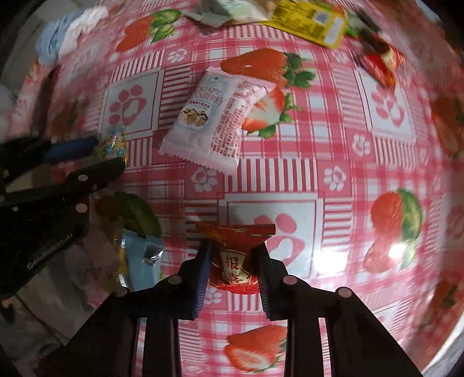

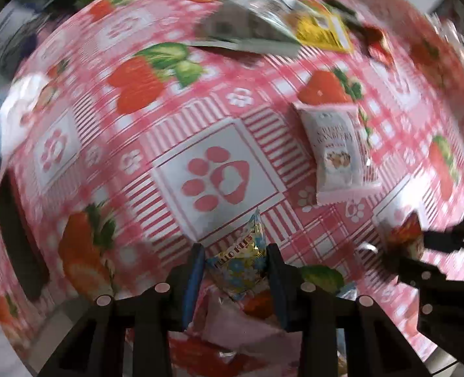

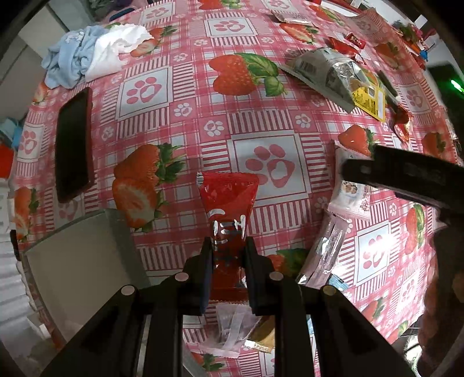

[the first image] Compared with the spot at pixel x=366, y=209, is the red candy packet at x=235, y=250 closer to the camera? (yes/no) Yes.
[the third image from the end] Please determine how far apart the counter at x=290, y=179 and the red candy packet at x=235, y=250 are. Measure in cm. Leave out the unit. 7.0
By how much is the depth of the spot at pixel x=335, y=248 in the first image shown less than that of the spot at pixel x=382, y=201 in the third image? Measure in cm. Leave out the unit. 3.8
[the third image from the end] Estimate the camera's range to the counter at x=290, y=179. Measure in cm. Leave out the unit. 13.9
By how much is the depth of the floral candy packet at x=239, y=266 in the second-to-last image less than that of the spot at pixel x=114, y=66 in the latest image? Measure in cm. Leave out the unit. 5.6
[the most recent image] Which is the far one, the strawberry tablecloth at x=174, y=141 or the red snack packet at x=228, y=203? strawberry tablecloth
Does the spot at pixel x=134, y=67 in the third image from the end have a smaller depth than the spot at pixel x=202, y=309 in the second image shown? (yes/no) No.
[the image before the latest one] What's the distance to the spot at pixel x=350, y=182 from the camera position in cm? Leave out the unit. 12.6
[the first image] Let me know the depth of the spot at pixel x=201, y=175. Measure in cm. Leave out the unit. 14.6
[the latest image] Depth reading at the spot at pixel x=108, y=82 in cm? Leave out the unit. 17.9
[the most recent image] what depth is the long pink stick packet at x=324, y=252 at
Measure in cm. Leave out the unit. 15.5
